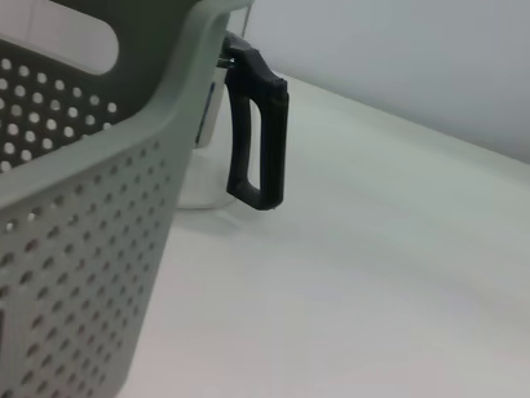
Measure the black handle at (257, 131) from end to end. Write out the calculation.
Actual size ≈ 10.9 cm
Edges: (255, 50), (260, 210)
Apparent size = √((260 − 255)² + (210 − 50)²) = 160 px
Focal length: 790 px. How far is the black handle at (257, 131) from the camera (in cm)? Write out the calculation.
Distance from the camera = focal length × actual size ÷ apparent size = 790 × 10.9 ÷ 160 = 53.8 cm
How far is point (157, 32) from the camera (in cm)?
34.9
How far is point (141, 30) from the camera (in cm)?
35.2
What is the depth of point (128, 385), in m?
0.368
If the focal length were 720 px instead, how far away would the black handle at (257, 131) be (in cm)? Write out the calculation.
Distance from the camera = focal length × actual size ÷ apparent size = 720 × 10.9 ÷ 160 = 49.0 cm
